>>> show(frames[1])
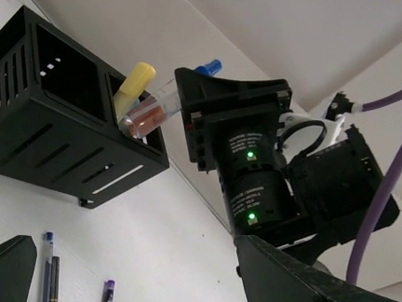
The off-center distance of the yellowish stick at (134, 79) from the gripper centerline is 0.01 m to the left.
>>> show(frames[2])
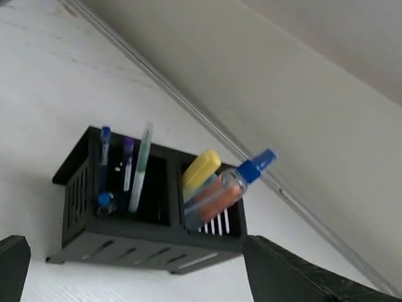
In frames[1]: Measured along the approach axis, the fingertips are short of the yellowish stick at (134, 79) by 0.27 m.
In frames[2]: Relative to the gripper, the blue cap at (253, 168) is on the right.
